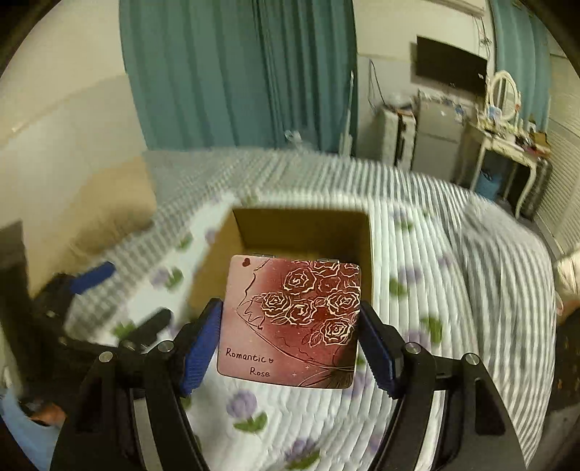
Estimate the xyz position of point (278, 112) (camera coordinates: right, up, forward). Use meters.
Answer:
(-0.125, 1.404, 2.107)

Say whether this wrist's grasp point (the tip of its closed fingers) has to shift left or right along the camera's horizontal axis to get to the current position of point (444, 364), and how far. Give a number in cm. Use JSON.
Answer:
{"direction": "right", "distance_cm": 6.1}

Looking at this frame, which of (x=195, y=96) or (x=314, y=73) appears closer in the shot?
(x=195, y=96)

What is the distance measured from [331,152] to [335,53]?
1.12 metres

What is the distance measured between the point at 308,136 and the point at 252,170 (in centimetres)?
180.7

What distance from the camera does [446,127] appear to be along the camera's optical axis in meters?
1.32

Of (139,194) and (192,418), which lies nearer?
(192,418)

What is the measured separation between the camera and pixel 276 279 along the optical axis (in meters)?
0.11

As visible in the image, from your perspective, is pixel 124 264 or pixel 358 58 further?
pixel 358 58

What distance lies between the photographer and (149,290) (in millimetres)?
329

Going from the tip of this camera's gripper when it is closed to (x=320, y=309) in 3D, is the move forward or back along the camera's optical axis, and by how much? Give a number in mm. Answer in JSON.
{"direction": "back", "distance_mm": 26}

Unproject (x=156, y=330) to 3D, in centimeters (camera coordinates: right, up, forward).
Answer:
(-9.7, -6.3, 13.2)

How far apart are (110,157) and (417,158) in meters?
2.11

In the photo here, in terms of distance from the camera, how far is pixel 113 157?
693mm

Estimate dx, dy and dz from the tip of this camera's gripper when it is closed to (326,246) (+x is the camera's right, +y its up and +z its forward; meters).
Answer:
(0.065, 0.030, 0.271)

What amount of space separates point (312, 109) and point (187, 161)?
69.98 inches

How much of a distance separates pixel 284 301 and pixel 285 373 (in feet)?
0.12

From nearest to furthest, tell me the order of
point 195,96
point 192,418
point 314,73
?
1. point 192,418
2. point 195,96
3. point 314,73

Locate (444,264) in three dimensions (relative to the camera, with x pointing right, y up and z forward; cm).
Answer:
(26.1, -3.5, 31.1)

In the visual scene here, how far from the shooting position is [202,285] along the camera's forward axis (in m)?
0.29

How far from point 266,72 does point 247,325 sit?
247.0cm

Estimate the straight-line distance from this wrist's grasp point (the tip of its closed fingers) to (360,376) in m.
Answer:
0.21

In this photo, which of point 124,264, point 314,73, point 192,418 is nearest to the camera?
point 192,418

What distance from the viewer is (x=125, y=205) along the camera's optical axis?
317 mm

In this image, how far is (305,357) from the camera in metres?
0.10

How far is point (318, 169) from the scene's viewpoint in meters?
0.59

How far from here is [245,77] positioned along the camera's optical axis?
1541 mm
